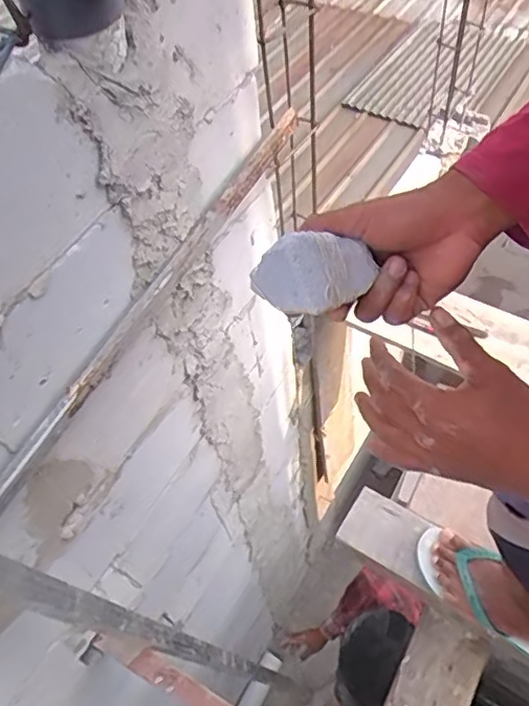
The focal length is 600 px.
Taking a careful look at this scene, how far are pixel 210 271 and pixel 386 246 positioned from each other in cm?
54.2

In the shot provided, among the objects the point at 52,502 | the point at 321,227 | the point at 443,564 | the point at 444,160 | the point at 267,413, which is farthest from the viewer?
the point at 444,160

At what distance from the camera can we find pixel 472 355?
0.448m

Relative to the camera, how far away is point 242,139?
2.882ft

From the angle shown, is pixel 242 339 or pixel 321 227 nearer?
pixel 321 227

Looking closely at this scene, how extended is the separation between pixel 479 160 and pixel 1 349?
502 mm

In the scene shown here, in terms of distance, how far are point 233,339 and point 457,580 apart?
0.557 metres

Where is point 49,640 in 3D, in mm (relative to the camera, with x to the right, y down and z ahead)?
(-338, 451, 1004)

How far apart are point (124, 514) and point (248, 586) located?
3.500ft

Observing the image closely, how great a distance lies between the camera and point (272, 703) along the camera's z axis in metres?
2.605

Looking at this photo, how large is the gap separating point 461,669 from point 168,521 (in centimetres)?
57.7

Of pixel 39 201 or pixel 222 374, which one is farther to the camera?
pixel 222 374

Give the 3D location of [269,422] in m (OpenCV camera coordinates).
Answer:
(0.013, 0.169, 1.506)

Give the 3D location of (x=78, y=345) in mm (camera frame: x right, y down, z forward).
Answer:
(-228, -11, 748)

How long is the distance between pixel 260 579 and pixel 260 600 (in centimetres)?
16.5

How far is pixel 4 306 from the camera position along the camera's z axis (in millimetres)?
616

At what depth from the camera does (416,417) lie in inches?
17.98

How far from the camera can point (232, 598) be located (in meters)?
1.882

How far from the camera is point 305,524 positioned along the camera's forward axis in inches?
94.51

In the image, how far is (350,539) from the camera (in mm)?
1114

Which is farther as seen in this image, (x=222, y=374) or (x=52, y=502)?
(x=222, y=374)

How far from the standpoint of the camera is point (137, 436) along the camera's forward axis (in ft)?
3.173

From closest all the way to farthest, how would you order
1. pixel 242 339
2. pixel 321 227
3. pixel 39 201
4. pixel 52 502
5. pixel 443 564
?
pixel 321 227
pixel 39 201
pixel 52 502
pixel 443 564
pixel 242 339
